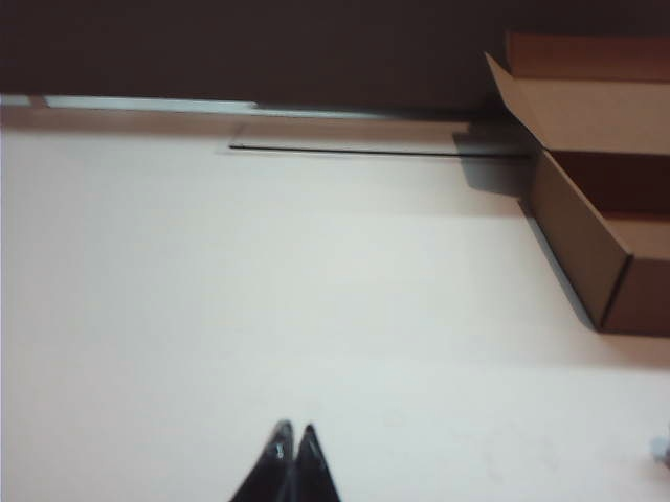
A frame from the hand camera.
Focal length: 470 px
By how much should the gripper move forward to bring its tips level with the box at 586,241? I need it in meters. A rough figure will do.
Roughly 0.24 meters.

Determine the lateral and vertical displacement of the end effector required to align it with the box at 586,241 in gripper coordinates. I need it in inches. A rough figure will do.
Right by 7 inches, down by 3 inches.

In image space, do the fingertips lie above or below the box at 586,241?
Below.

